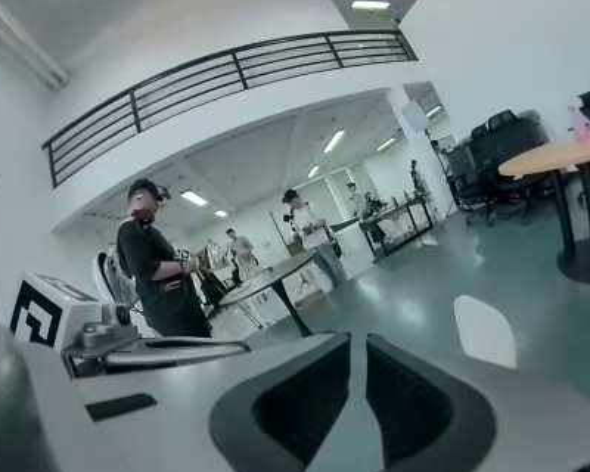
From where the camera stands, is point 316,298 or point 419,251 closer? point 419,251
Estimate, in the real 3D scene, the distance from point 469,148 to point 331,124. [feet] 9.0
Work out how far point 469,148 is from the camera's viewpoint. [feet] 7.1
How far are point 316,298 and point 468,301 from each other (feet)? 8.5
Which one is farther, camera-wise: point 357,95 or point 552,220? point 357,95
